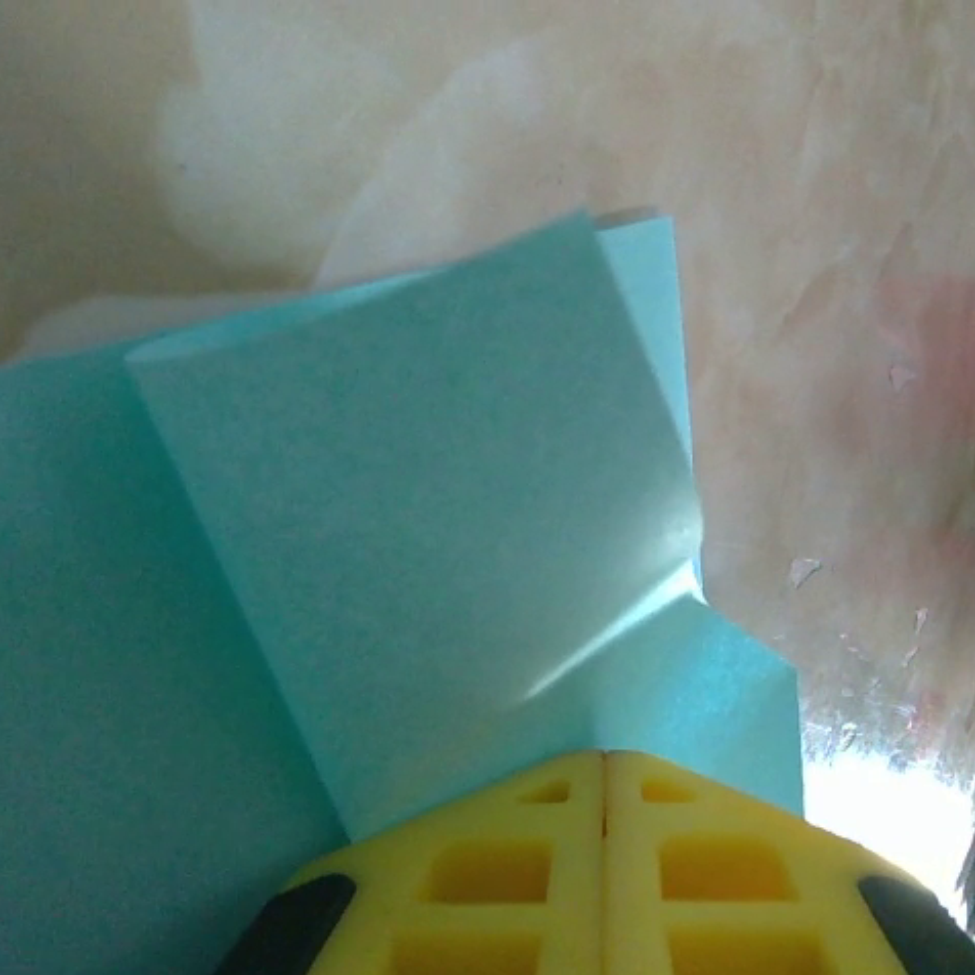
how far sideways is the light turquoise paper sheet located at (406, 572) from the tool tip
left: 0.017 metres
